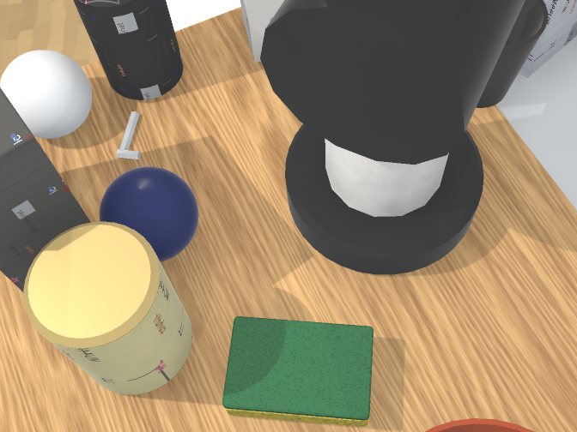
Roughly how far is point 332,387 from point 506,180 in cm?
21.0

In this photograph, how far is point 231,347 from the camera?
441mm

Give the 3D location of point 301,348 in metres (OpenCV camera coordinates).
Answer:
(0.008, 0.083, 0.439)

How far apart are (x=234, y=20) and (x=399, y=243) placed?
267mm

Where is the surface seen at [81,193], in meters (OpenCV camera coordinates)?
(-0.157, -0.017, 0.531)

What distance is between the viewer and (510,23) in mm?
341

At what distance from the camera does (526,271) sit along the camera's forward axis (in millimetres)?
483

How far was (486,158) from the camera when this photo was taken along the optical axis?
527mm

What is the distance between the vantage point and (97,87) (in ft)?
1.899

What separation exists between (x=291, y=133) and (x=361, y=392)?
216 mm

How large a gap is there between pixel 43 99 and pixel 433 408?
1.128 feet

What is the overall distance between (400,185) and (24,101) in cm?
27.6

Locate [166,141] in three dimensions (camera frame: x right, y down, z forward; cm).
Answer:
(-9.6, -5.9, 55.0)

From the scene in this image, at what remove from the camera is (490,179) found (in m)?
0.519

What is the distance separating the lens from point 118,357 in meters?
0.384

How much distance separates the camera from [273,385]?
42.9cm

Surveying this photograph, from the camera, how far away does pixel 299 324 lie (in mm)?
446
